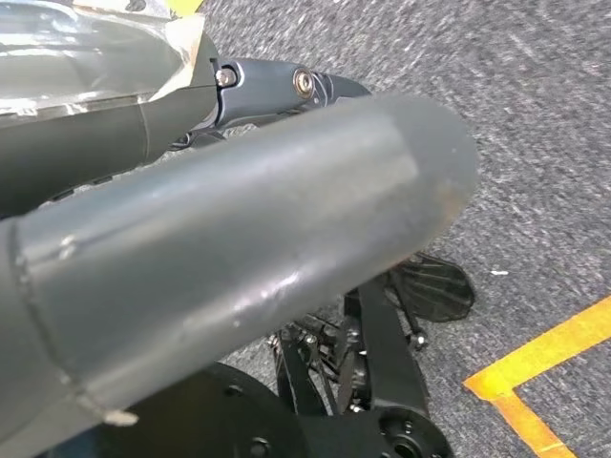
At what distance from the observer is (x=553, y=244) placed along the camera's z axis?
21.94 inches

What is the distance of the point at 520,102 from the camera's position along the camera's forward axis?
0.527 meters

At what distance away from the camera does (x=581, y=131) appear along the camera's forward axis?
511 millimetres

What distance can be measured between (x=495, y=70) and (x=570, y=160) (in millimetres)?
145

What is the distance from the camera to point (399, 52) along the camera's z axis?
1.852 ft

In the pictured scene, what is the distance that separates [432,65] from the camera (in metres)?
0.553

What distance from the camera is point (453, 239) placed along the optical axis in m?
0.607

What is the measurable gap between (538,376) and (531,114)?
369 millimetres

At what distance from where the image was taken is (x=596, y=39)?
48.2 cm

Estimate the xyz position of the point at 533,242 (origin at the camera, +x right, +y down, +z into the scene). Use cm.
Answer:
(30.3, 1.9, 56.6)

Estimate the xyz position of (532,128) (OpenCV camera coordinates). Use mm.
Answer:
(282, -126, 530)

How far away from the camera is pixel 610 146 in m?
0.505

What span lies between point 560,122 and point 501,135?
0.213 ft

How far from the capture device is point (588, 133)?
1.670 feet

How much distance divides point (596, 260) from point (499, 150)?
18.6 centimetres

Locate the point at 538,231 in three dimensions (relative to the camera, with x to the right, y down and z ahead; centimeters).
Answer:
(30.6, 0.3, 56.0)
